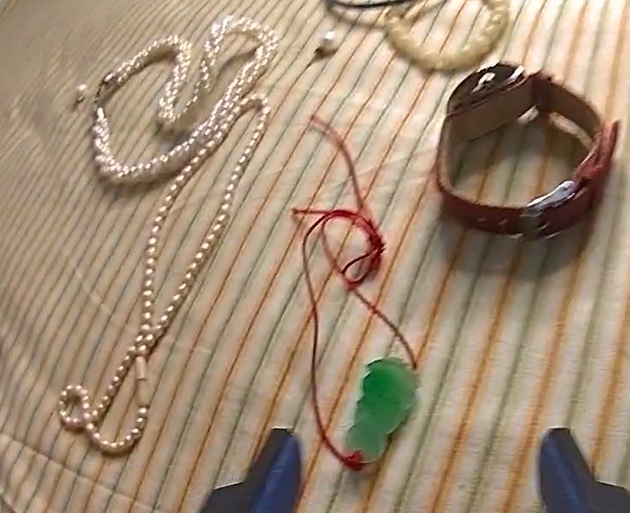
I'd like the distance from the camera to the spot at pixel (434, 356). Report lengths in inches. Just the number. 5.9
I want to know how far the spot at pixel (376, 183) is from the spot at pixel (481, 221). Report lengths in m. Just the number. 0.043
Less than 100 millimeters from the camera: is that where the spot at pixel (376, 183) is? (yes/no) no
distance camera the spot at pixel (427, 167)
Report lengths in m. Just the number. 0.180
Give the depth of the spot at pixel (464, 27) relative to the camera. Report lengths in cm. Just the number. 20.9
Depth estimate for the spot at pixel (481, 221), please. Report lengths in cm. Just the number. 15.7
